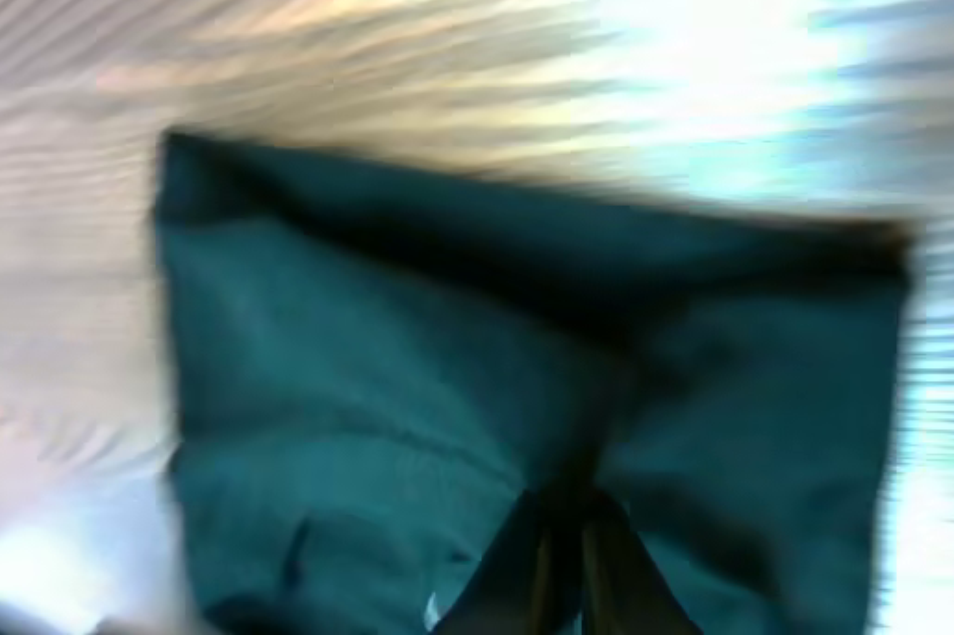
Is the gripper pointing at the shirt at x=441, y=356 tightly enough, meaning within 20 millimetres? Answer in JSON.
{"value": false}
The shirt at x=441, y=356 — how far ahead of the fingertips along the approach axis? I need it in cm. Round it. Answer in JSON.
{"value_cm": 8}
